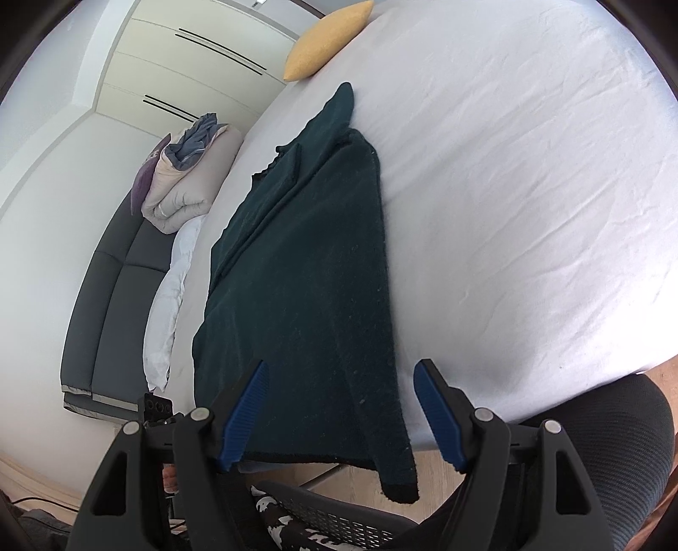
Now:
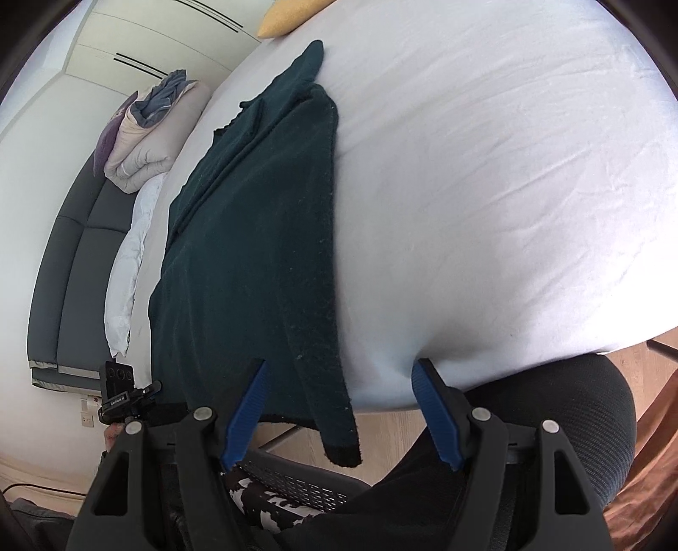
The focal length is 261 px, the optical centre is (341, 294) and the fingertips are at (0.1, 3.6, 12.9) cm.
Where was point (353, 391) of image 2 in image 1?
[412, 432]
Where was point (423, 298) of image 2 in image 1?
[478, 341]
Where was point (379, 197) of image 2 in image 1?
[431, 245]
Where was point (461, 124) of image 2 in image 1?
[500, 166]
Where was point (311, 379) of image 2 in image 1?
[373, 424]
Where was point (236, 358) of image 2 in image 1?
[288, 401]
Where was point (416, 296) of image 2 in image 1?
[472, 339]
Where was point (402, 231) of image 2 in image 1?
[456, 278]
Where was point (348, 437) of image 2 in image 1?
[407, 475]
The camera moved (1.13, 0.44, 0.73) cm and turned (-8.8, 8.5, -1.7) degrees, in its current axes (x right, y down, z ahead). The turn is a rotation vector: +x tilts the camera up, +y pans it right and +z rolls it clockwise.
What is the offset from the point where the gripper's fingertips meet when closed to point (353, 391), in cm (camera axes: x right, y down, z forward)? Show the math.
Same point in image 1: (412, 432)
Lens distortion: too large to triangulate
Depth ≈ 14.4 cm
Right of the camera ≈ 0.7 cm
Down from the camera ≈ 5.7 cm
From the fingertips = (right, down, depth) − fingertips = (0.7, 5.7, 14.4) − (0.1, 3.6, 12.9) = (0.6, 2.1, 1.5) cm
Between the fingers? no
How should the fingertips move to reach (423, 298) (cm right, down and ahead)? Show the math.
Same point in image 1: (478, 341)
Lens distortion: too large to triangulate
Depth ≈ 11.8 cm
Right of the camera = (x − centre x) × depth / focal length = (423 − 341) × 11.8 / 261 = 3.7 cm
Down from the camera = (y − centre y) × depth / focal length = (298 − 294) × 11.8 / 261 = 0.2 cm
From the fingertips = (right, down, depth) − fingertips = (3.7, 0.2, 11.8) − (0.1, 3.6, 12.9) = (3.6, -3.4, -1.1) cm
Between the fingers? no
